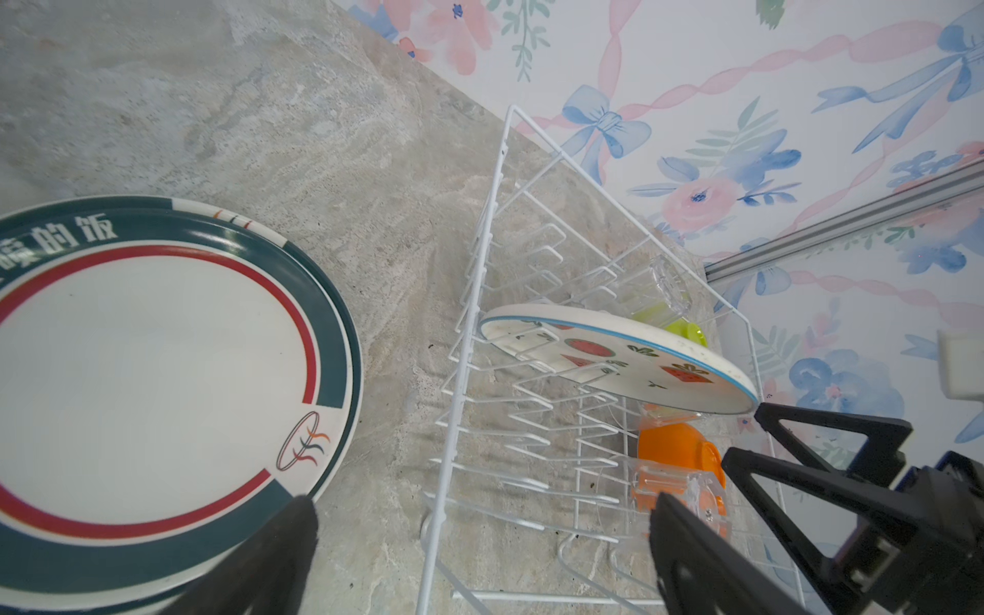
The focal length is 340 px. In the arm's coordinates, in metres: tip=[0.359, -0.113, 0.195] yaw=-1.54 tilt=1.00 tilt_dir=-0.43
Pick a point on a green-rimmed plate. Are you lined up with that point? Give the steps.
Green-rimmed plate: pixel (149, 373)
Going straight down, the gripper lands at: (323, 488)
Gap right in the picture ≈ -0.101 m
Gap up in the picture ≈ 0.057 m
Picture right, in the arm's axes = (cos(yaw), sin(yaw)) = (cos(-1.54), sin(-1.54)) = (0.031, -1.000)
Picture up, in the arm's axes = (-sin(yaw), cos(yaw)) = (1.000, 0.031)
Move = gap right × picture right + gap up × picture up = -0.101 × (0.031, -1.000) + 0.057 × (1.000, 0.031) = (0.054, 0.103) m
New position = tip + move = (0.359, -0.113) + (0.054, 0.103) = (0.413, -0.010) m
Length of the move = √(0.054² + 0.103²) = 0.116 m
Lined up (within 0.02 m)? 0.116 ≥ 0.02, so no
